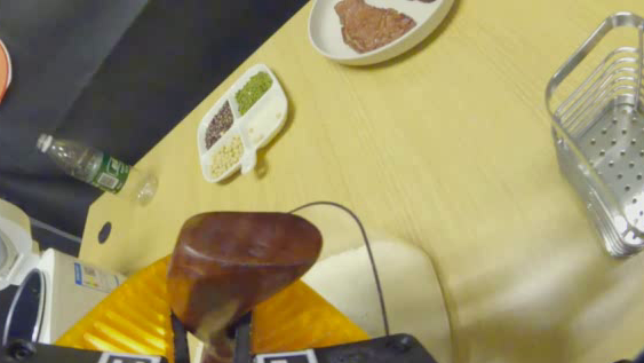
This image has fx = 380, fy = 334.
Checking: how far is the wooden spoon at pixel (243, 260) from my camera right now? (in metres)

0.079 m.

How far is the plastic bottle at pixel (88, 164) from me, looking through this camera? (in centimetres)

49.9 cm.

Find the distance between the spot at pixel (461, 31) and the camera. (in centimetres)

31.3 cm.

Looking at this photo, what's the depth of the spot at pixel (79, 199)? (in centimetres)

84.1 cm.

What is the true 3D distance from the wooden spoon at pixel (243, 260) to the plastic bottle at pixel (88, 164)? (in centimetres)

54.6 cm.

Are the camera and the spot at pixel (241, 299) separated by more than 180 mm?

Nope.

